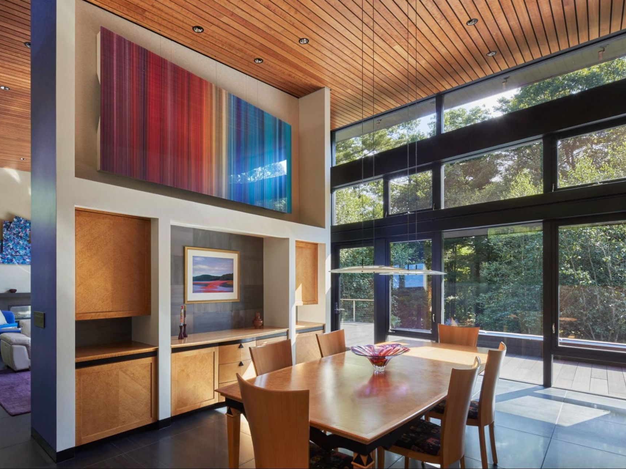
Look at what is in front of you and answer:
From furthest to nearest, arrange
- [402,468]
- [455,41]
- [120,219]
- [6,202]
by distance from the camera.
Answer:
[6,202]
[455,41]
[120,219]
[402,468]

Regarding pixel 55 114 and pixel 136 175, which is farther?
pixel 136 175

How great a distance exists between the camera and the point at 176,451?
3.31 metres

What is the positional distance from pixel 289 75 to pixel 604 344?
521 cm

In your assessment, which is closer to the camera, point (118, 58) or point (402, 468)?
point (402, 468)

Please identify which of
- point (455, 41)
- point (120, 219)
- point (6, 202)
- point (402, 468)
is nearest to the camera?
point (402, 468)

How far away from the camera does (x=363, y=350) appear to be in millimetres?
3526

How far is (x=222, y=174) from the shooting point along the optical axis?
197 inches

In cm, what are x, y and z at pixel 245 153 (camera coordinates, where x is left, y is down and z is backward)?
(93, -111, -538)

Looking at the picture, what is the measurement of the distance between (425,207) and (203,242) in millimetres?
3420

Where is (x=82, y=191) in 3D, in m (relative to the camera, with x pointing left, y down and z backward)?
(1.99, -0.38, -3.35)

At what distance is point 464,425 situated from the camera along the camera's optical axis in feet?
8.33

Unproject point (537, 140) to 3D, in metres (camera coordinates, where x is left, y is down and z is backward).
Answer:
(-2.89, -1.22, -5.25)

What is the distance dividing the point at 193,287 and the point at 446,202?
3.83 m

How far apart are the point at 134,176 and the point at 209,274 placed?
152cm

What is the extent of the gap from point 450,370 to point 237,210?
3.38 meters

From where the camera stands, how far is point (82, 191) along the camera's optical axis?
3.35 metres

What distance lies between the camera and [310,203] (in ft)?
20.7

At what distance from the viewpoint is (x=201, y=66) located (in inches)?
199

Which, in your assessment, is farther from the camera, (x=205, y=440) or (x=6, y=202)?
(x=6, y=202)

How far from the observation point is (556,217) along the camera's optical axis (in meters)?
4.98

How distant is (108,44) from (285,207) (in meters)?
3.05

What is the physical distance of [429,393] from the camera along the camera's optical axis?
8.84 ft
